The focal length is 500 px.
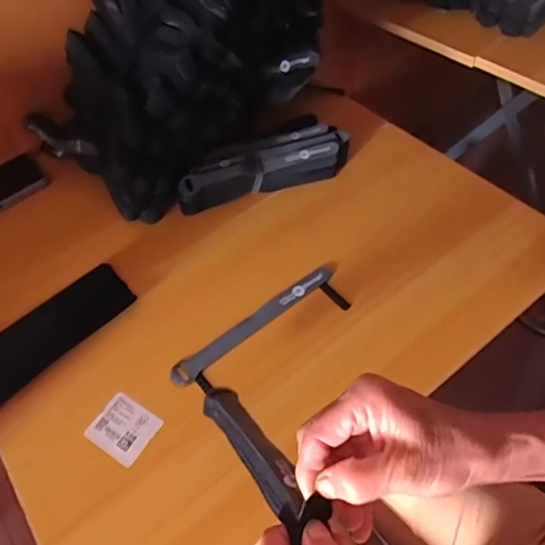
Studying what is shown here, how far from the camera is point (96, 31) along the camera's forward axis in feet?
1.991

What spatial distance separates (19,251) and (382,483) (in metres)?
0.526

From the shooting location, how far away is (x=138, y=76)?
0.566 m

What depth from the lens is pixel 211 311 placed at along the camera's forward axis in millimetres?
540

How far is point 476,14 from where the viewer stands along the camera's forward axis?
2.598 ft

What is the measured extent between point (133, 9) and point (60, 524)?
0.536 m

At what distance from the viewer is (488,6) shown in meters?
0.774

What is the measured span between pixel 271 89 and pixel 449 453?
1.633ft

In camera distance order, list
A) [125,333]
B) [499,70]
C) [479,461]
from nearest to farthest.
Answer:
[479,461] < [125,333] < [499,70]

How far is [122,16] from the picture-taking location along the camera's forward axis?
0.581m

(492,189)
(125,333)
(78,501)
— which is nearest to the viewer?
(78,501)

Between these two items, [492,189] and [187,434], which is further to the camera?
[492,189]

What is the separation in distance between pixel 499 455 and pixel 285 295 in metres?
0.295

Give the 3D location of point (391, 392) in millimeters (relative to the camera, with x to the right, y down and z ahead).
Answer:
(66, 67, 277)

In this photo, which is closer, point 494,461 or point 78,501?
point 494,461

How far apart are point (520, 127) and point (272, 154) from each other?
2.086ft

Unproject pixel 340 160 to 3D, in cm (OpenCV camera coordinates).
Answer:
(8.6, -14.2, 63.2)

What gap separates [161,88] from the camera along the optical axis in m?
0.532

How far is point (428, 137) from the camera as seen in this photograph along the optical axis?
1212 mm

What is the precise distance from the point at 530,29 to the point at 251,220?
54.3cm

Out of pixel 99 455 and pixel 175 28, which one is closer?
pixel 99 455

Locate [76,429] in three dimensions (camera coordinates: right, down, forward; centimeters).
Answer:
(-18.3, 14.7, 46.8)

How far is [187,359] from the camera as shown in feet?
1.639
